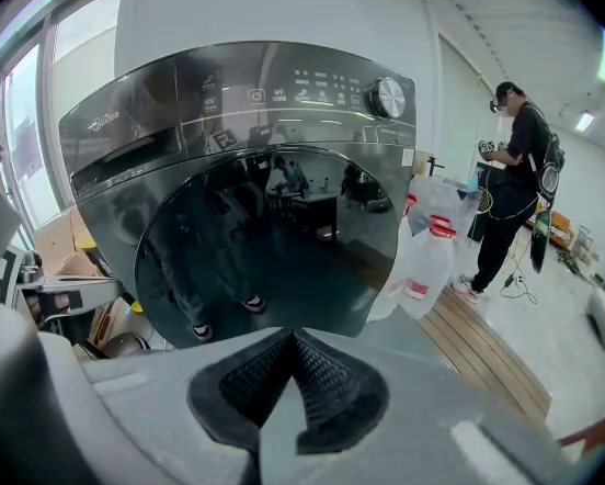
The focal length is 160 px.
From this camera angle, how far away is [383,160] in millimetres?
251

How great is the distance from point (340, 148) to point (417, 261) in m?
0.695

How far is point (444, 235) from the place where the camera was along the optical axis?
589mm

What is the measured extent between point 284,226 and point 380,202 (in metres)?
0.187

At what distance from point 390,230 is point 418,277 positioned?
0.523 m

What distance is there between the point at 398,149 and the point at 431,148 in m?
1.630

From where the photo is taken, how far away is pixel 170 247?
0.188m

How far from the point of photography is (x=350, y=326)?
527 mm

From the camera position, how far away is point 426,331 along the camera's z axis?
69.8cm

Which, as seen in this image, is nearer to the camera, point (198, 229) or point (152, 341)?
point (198, 229)

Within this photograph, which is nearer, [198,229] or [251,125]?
[251,125]

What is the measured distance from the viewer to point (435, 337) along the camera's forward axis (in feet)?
2.178

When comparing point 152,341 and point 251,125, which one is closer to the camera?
point 251,125

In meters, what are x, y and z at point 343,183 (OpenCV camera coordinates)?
(0.063, -0.090, 0.243)

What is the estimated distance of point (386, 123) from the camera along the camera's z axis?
219 millimetres

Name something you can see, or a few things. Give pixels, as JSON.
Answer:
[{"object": "person", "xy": [511, 179]}]

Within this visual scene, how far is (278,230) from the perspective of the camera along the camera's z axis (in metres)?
0.241

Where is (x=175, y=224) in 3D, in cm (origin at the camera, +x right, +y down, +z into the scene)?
(-16.2, -2.4, 17.9)
